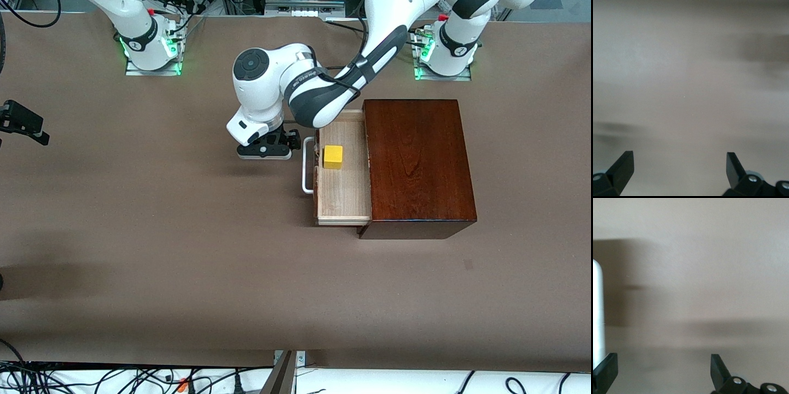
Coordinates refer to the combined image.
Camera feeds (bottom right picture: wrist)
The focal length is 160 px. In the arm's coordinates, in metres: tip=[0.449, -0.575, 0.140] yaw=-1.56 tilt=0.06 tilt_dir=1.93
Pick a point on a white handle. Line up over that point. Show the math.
White handle: at (593, 316)
Spot straight below the gripper: (674, 321)
Gap right in the image ≈ -0.079 m
Gap up in the image ≈ 0.043 m
Image right, in the arm's axes = (cos(yaw), sin(yaw)) = (cos(-1.56), sin(-1.56)) = (0.011, -1.000)
Image up, in the arm's axes = (-sin(yaw), cos(yaw)) = (1.000, 0.011)
Move = gap right × image right + gap up × image up = -0.079 × (0.011, -1.000) + 0.043 × (1.000, 0.011) = (0.042, 0.079) m
New position = tip + move = (0.449, -0.575) + (0.042, 0.079) = (0.491, -0.496) m
Length of the move = √(0.042² + 0.079²) = 0.089 m
Lined up before the move (within 0.02 m)? 0.089 ≥ 0.02, so no
